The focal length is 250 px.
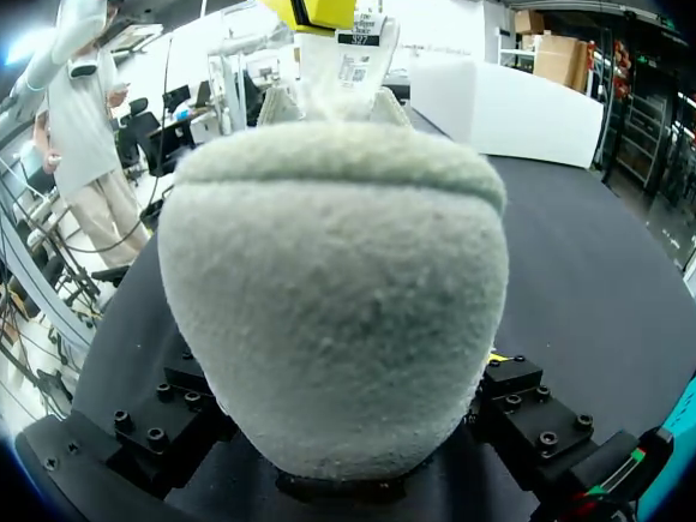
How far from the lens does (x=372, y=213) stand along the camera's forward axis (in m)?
0.04

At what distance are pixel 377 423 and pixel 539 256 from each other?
19.3 centimetres

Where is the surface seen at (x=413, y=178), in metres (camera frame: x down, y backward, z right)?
(-0.013, -0.037, 0.010)

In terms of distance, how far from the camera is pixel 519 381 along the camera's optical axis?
2.48 inches

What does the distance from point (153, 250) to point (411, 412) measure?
279mm

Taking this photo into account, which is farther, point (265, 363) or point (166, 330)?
point (166, 330)

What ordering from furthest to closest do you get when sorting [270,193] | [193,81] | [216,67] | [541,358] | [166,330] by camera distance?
[193,81], [216,67], [166,330], [541,358], [270,193]

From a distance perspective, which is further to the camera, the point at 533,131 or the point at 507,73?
the point at 533,131

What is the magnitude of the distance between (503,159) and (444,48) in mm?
3974

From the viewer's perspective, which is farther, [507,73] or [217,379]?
[507,73]

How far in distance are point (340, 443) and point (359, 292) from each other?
4.1cm

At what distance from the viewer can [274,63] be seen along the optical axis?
3.13 meters

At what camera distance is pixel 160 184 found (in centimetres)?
199.6

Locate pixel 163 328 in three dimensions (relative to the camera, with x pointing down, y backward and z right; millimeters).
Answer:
(49, -143, -132)

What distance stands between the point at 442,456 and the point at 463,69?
41.4 cm

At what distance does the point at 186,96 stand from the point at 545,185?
14.814 ft

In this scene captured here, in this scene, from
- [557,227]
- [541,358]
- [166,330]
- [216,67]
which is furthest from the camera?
[216,67]

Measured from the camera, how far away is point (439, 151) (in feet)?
0.12

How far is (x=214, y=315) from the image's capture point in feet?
0.13

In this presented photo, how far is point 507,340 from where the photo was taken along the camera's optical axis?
12.1 centimetres

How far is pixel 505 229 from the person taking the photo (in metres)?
0.19

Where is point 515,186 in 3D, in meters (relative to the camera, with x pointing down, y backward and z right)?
(-0.088, -0.246, 0.199)

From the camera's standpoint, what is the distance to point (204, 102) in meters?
1.55
